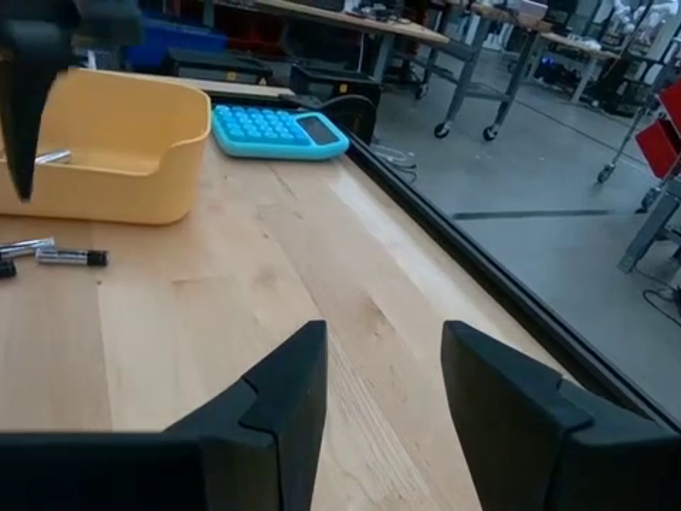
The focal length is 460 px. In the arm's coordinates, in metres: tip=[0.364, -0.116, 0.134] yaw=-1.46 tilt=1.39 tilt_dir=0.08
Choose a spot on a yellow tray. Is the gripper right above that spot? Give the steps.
Yellow tray: at (131, 121)
Going straight down, the gripper lands: below the picture
Gap right in the picture ≈ -0.208 m
Gap up in the picture ≈ 0.367 m
Picture right, in the arm's axes = (cos(yaw), sin(yaw)) = (cos(-1.46), sin(-1.46)) = (0.111, -0.994)
Picture up, in the arm's axes = (-sin(yaw), cos(yaw)) = (0.994, 0.111)
Move = gap right * picture right + gap up * picture up = -0.208 * (0.111, -0.994) + 0.367 * (0.994, 0.111) = (0.342, 0.247) m
Goal = tip + move = (0.364, -0.116) + (0.342, 0.247) = (0.706, 0.131) m
Distance to move = sqrt(0.342^2 + 0.247^2) = 0.422 m
Lined up (within 0.02 m)? 0.422 >= 0.02, so no
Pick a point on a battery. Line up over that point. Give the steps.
Battery: at (51, 256)
Going straight down, the gripper lands: below the picture
Gap right in the picture ≈ -0.189 m
Gap up in the picture ≈ 0.180 m
Picture right, in the arm's axes = (cos(yaw), sin(yaw)) = (cos(-1.46), sin(-1.46)) = (0.111, -0.994)
Picture up, in the arm's axes = (-sin(yaw), cos(yaw)) = (0.994, 0.111)
Move = gap right * picture right + gap up * picture up = -0.189 * (0.111, -0.994) + 0.180 * (0.994, 0.111) = (0.158, 0.208) m
Goal = tip + move = (0.364, -0.116) + (0.158, 0.208) = (0.522, 0.092) m
Distance to move = sqrt(0.158^2 + 0.208^2) = 0.261 m
Lined up already (within 0.02 m)? 0.261 >= 0.02, so no
